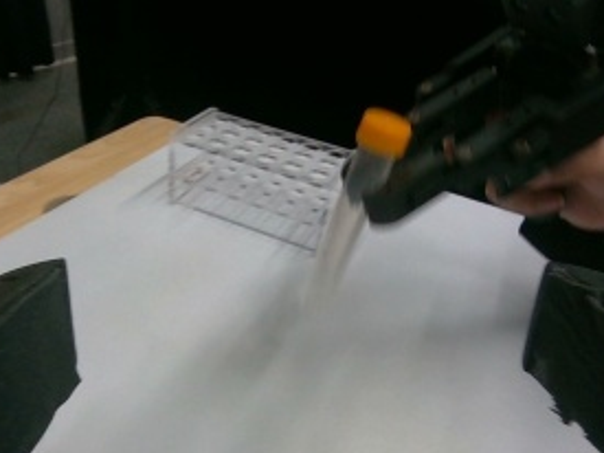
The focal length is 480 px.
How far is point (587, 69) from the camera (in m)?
0.20
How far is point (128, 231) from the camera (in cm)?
42.3
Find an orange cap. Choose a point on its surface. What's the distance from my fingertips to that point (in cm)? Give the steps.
Where the fingertips would meet: at (295, 294), depth ≈ 11.4 cm
Orange cap: at (383, 135), depth ≈ 19.7 cm
Ahead = object depth - fingertip depth = 19.7 - 11.4 = 8.3 cm
Right of the fingertips ≈ 4.3 cm
Down from the fingertips ≈ -6.0 cm
Straight-line distance = √(ahead² + right² + down²) = √(8.3² + 4.3² + (-6.0)²) = 11.1 cm
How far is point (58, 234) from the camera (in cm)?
41.0
